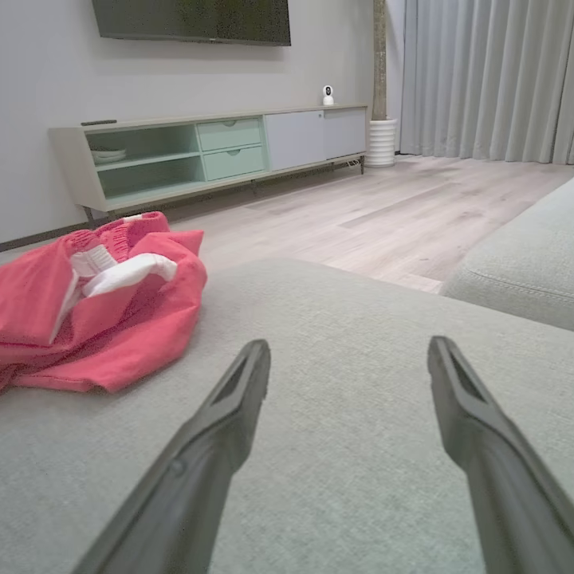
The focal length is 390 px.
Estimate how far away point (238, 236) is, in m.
1.856
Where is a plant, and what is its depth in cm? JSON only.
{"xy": [379, 112], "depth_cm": 331.4}
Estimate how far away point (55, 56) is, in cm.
177.7
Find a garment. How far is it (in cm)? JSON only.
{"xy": [71, 321], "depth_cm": 28.5}
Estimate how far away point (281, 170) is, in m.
2.521
